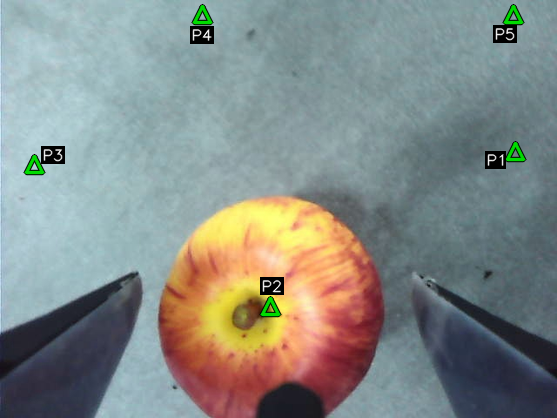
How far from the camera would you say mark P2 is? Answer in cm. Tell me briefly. About 10.7 centimetres from the camera.
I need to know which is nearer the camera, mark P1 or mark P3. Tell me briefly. Mark P1.
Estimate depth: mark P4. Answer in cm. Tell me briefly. Estimated at 18.0 centimetres.
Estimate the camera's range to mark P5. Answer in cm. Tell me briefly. I'd say 15.9 centimetres.
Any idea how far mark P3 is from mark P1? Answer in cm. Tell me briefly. Looks like 21.4 centimetres.
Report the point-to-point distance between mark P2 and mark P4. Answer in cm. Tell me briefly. It's about 14.0 centimetres.
